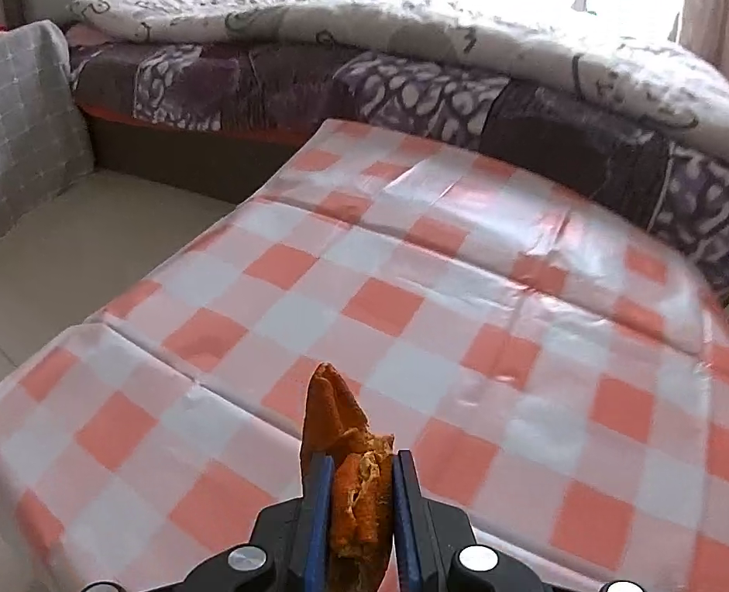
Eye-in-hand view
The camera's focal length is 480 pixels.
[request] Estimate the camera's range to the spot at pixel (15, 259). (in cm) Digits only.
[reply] 95
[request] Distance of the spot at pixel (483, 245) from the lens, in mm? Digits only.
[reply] 489
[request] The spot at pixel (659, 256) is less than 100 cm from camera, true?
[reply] Yes
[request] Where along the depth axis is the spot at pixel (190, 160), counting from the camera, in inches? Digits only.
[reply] 41
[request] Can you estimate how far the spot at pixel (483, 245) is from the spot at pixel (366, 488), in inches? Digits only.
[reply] 17
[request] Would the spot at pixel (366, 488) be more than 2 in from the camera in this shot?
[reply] Yes
